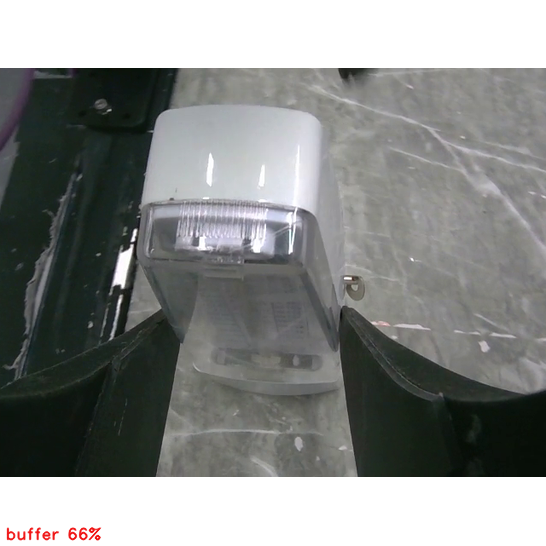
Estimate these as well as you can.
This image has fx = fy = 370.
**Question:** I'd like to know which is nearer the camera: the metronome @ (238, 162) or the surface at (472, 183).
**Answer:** the metronome @ (238, 162)

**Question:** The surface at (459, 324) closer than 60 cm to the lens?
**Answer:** yes

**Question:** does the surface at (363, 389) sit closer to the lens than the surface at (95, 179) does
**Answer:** yes

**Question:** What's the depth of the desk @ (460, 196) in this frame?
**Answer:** 28.1 cm

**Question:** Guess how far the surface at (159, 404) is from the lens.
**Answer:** 11.9 cm

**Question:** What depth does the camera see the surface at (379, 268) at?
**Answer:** 27.1 cm

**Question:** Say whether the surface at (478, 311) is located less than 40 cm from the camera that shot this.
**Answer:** yes

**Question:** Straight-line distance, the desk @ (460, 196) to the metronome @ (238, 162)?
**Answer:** 25.6 cm

